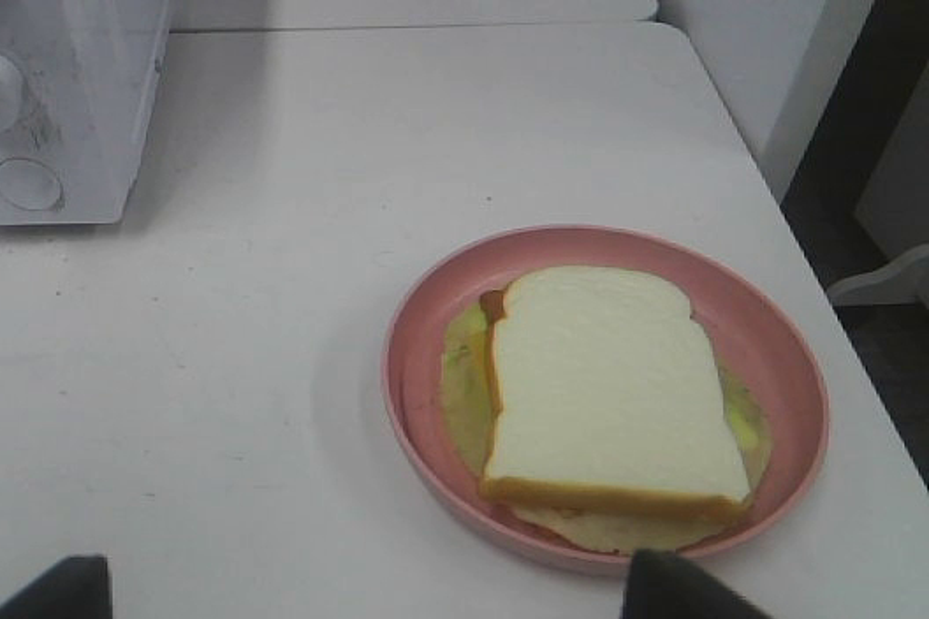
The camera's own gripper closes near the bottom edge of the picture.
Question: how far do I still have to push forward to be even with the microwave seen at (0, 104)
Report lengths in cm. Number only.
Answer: 35.9

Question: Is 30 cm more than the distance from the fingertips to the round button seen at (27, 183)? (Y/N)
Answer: N

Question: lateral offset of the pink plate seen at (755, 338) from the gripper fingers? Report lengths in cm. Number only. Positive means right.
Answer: +20.5

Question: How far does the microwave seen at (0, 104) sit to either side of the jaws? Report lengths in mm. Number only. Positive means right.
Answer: -172

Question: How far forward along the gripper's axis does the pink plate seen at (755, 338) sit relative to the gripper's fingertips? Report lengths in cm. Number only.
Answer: 32.3

